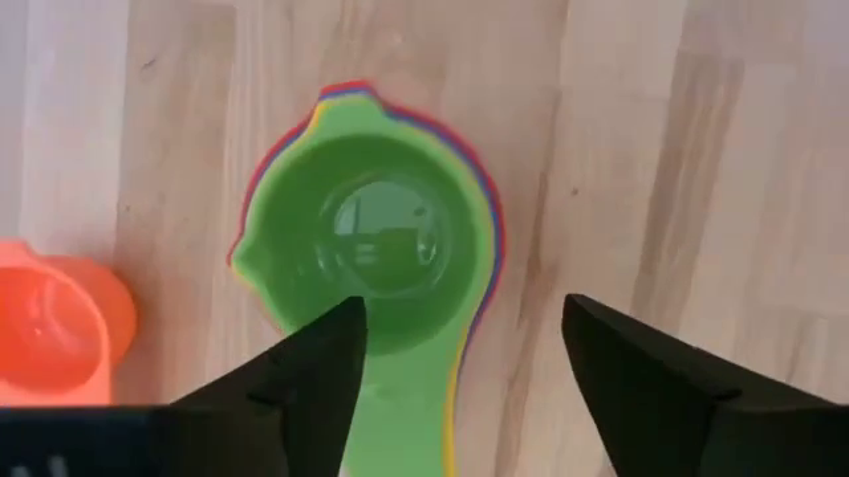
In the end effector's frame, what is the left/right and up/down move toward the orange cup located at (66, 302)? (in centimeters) Left 17.5 centimeters and down 3.6 centimeters
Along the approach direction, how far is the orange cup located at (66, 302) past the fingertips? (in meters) 0.076 meters
